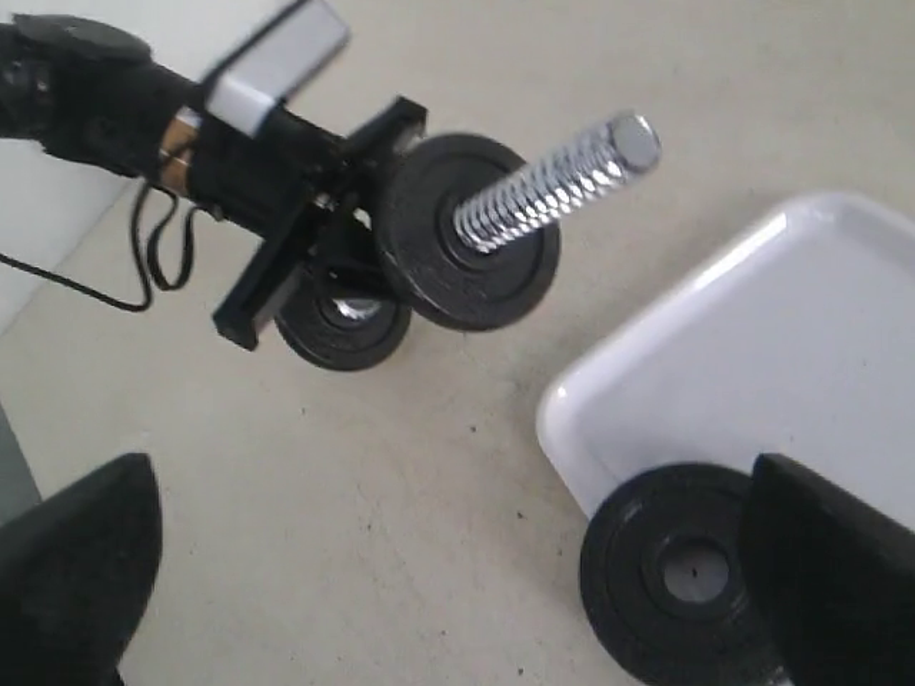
**Question:** Judging by the image, how wide do you think the dumbbell bar at (551, 187) is?
A: 0.02 m
B: 0.04 m
**Answer:** A

**Question:** Of the white tray at (815, 343) and the dumbbell bar at (551, 187), which sits deeper in the scene?
A: the white tray
B: the dumbbell bar
**Answer:** A

**Question:** what is distance of the black plate at (684, 580) to the camera
A: 0.29 m
B: 0.44 m
C: 0.19 m
**Answer:** A

